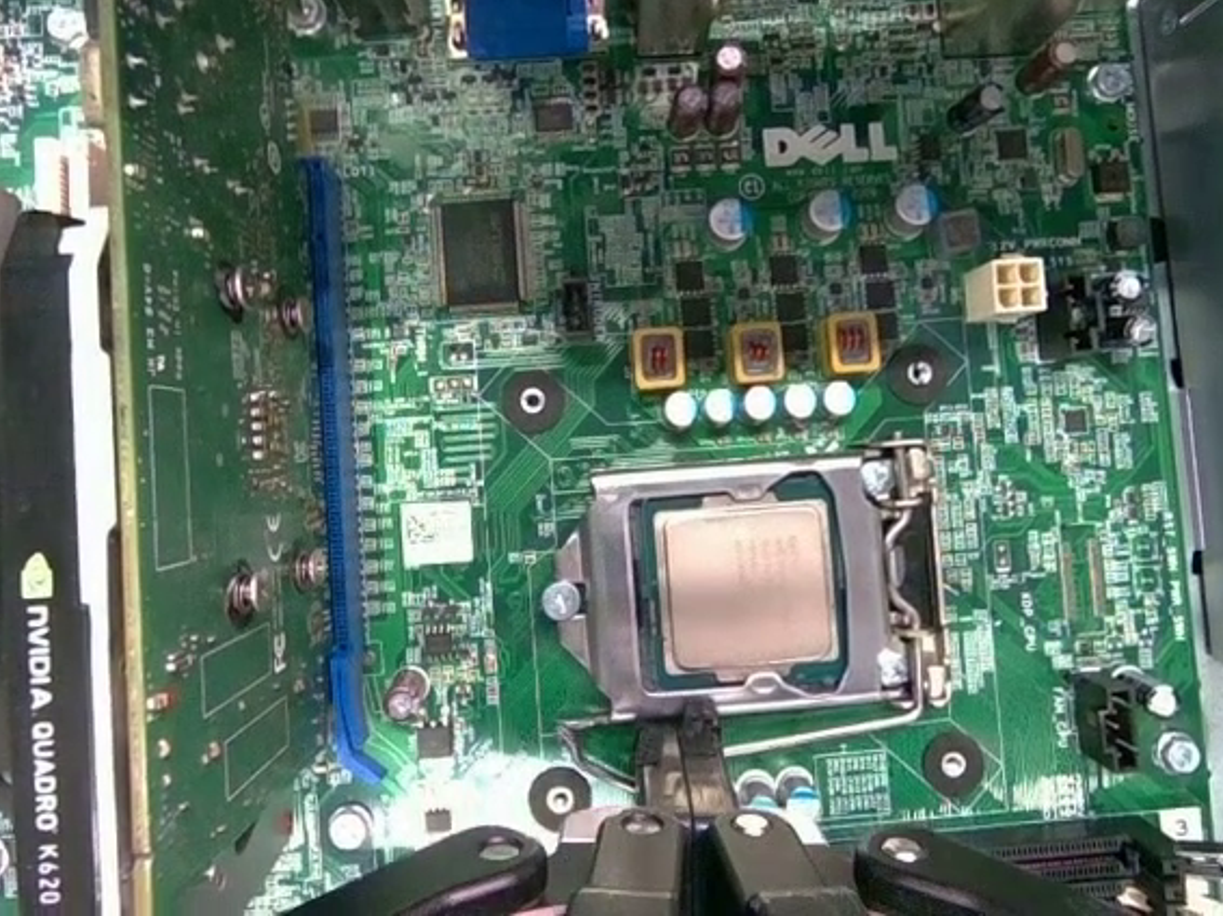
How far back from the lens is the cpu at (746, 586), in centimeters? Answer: 15.7
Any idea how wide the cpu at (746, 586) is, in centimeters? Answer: 3.2
